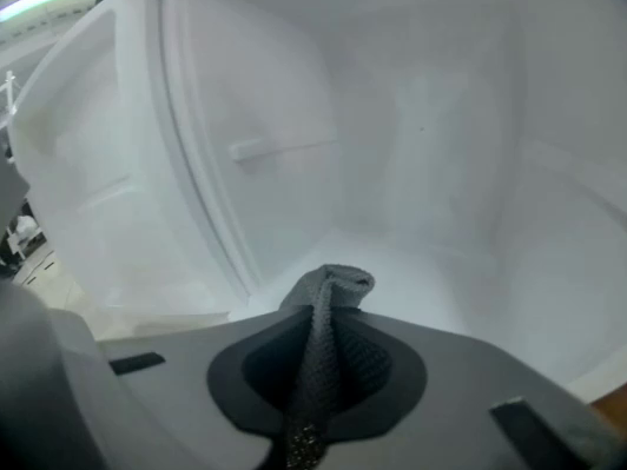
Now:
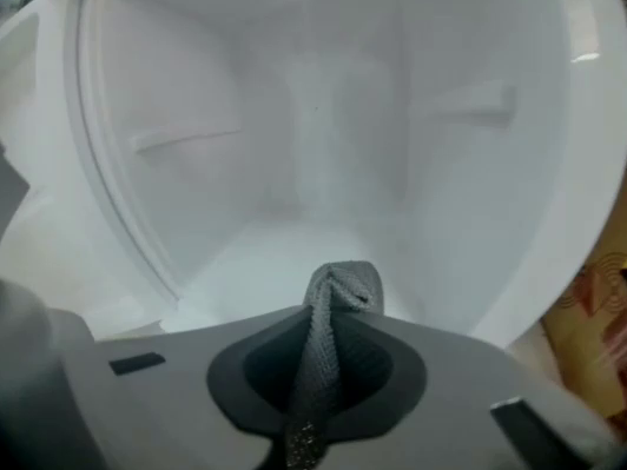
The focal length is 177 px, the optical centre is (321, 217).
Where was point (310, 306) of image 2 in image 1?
on the gripper
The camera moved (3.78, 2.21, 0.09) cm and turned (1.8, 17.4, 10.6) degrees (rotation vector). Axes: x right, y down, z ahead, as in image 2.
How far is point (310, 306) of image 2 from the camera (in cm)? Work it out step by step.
Same point in image 1: it moves with the camera, so can't triangulate
Estimated depth ≈ 9.6 cm
